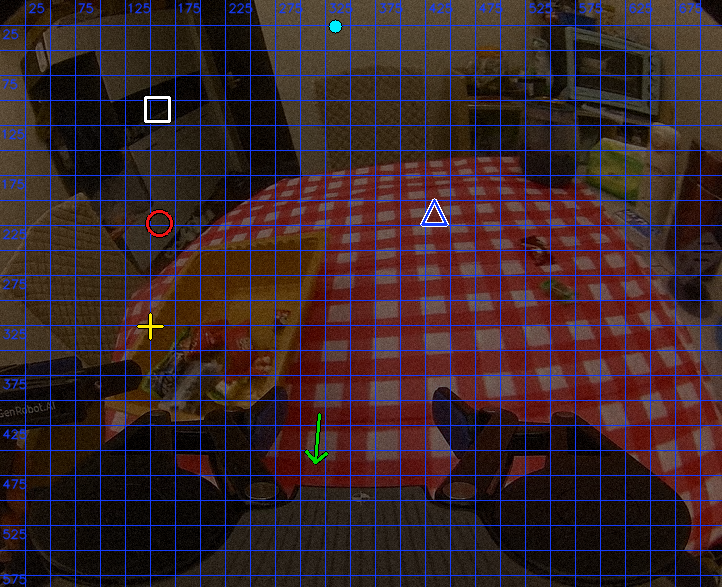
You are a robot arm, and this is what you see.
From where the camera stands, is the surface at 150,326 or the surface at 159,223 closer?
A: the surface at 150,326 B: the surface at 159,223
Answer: A
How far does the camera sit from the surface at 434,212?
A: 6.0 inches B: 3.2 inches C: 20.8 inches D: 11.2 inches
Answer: C
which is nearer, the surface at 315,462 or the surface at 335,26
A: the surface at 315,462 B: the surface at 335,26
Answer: A
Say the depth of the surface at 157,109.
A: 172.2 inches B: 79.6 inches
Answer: B
